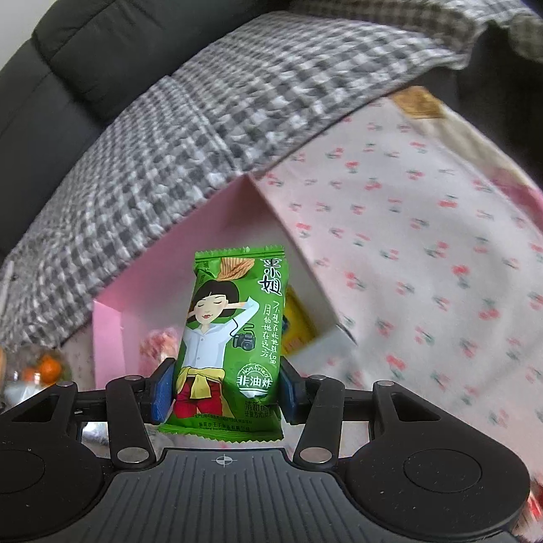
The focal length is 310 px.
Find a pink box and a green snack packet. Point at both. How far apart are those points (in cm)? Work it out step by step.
Pink box: pixel (149, 296), depth: about 38.2 cm
Green snack packet: pixel (228, 364), depth: about 11.5 cm
Gap across the image: about 9.8 cm
Depth gap = 38.2 - 11.5 = 26.7 cm
Distance = sqrt(gap across the image^2 + depth gap^2) = sqrt(9.8^2 + 26.7^2) = 28.4 cm
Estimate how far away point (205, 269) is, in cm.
14.1
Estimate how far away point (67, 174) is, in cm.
73.0
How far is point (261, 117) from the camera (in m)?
0.317
